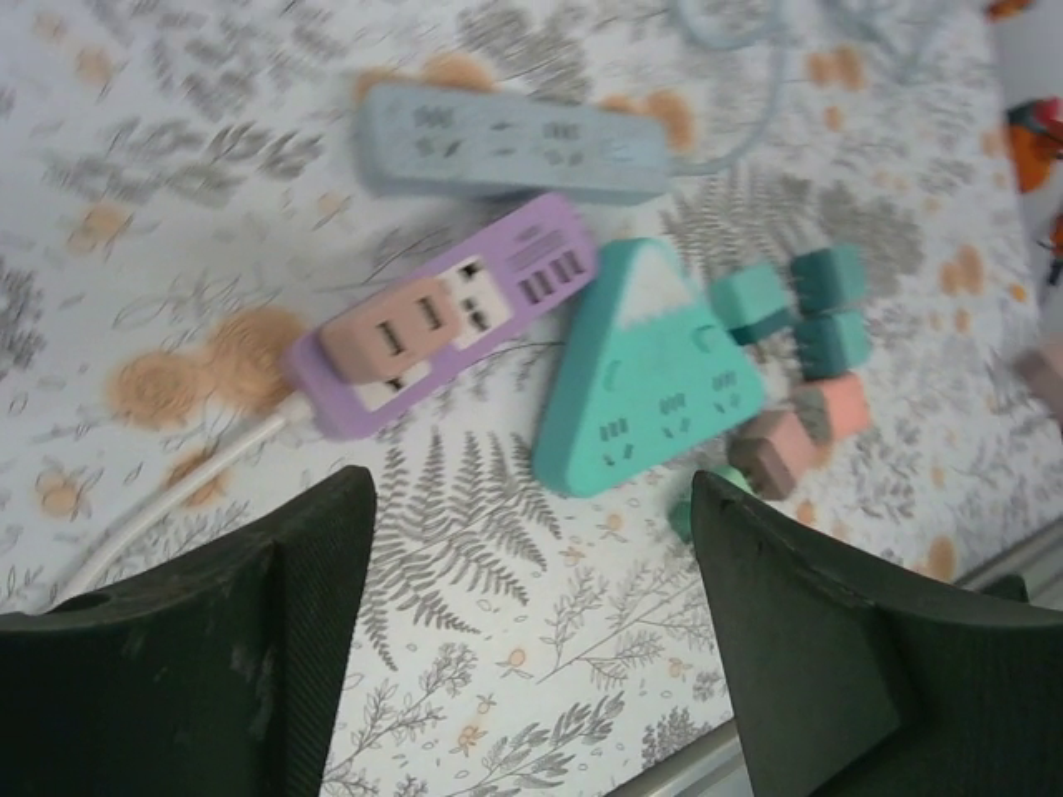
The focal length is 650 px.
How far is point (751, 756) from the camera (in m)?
0.107
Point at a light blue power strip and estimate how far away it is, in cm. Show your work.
Location: (429, 140)
Opposite edges: (511, 194), (516, 94)
Size in pixels = sqrt((516 - 511)**2 + (194 - 94)**2) = 100 px
Actual size ~ 5.0 cm
Depth = focal length * actual size / size in pixels = 650 * 5.0 / 100 = 32.5 cm
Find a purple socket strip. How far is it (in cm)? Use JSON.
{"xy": [507, 274], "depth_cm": 30.7}
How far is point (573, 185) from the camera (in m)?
0.334
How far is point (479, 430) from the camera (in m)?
0.327
